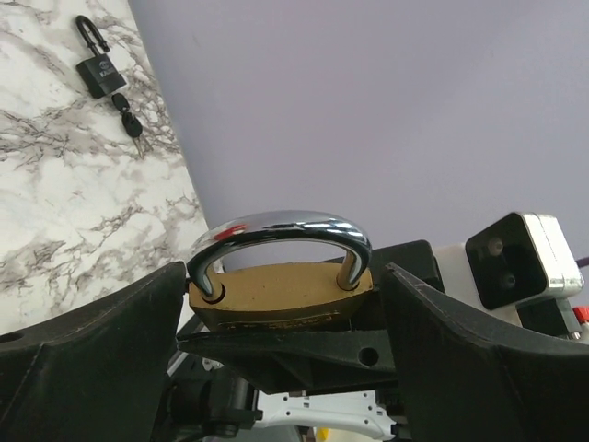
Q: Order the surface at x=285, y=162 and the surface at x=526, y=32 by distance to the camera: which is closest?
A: surface at x=526, y=32
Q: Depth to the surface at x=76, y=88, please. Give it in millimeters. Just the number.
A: 479
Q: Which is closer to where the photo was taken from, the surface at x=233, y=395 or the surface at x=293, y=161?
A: surface at x=233, y=395
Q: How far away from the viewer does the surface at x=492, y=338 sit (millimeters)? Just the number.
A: 72
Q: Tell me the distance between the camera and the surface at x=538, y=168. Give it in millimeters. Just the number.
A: 576
